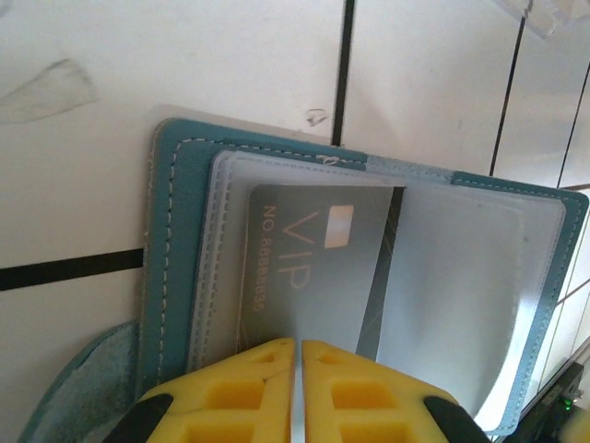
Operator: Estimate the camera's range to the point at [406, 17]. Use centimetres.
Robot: ~10.3 centimeters
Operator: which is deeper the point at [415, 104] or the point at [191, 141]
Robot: the point at [415, 104]
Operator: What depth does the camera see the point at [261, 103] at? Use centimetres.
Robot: ~8.1 centimeters
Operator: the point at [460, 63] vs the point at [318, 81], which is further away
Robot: the point at [460, 63]
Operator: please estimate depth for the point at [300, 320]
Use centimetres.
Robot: ~9.8 centimeters
